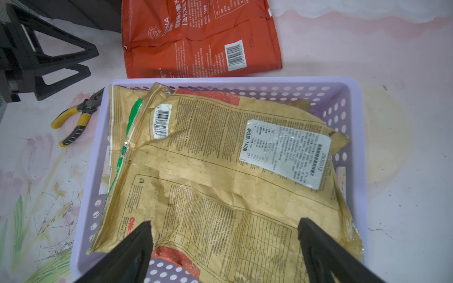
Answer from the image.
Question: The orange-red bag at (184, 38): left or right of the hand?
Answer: left

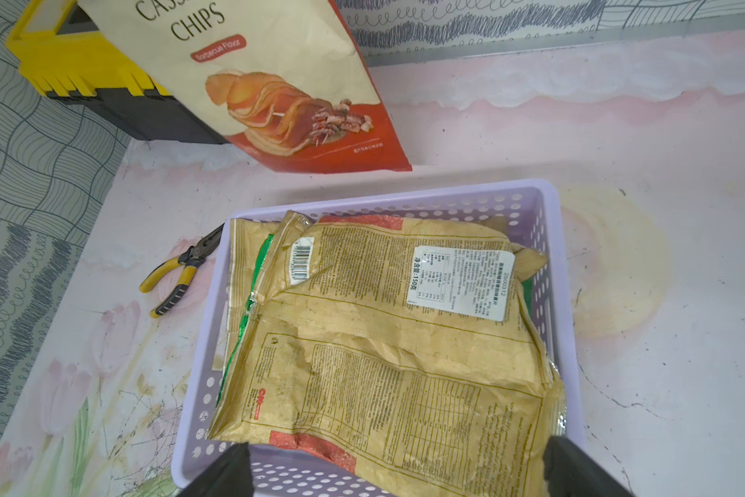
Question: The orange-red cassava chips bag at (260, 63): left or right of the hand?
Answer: left

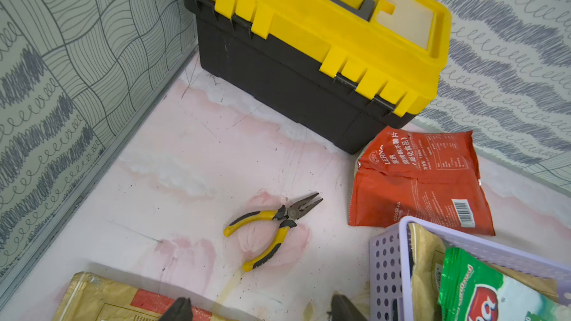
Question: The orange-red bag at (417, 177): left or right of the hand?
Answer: right

